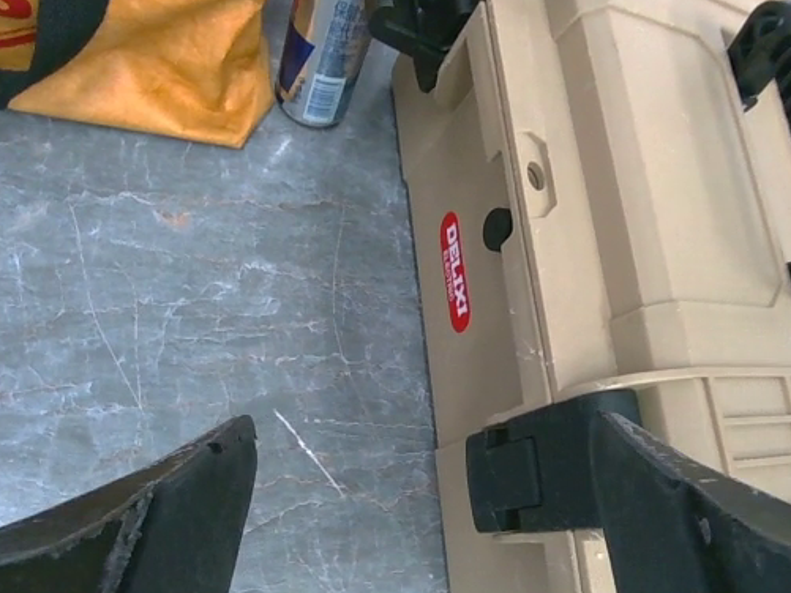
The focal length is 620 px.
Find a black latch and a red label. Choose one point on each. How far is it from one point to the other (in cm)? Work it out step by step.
Black latch: at (528, 462), depth ≈ 25.6 cm
Red label: at (458, 297), depth ≈ 36.2 cm
Difference in the image plane ≈ 8.2 cm
Depth difference = 36.2 - 25.6 = 10.6 cm
Total distance = √(difference in the image plane² + depth difference²) = √(8.2² + 10.6²) = 13.4 cm
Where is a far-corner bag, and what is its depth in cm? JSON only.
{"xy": [160, 52], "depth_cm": 36.0}
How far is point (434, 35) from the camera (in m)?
0.320
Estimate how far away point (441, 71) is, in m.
0.329
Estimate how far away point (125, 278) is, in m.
0.361
